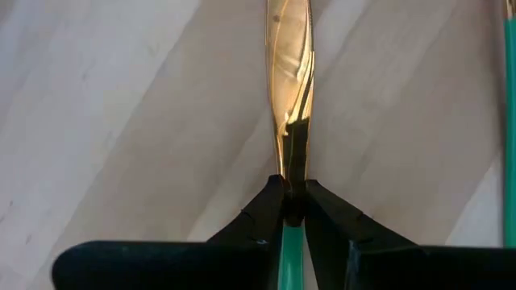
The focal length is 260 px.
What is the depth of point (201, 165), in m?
0.111
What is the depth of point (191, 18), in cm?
11.0
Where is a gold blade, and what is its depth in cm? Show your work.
Pixel: (289, 40)
Opposite edges: (269, 94), (312, 94)
Apparent size = 312 - 269 = 43 px
Actual size: about 1.7 cm
Depth = focal length * actual size / apparent size = 260 * 1.7 / 43 = 10.3 cm
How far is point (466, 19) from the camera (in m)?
0.110
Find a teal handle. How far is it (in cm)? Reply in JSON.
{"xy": [291, 260], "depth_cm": 10.5}
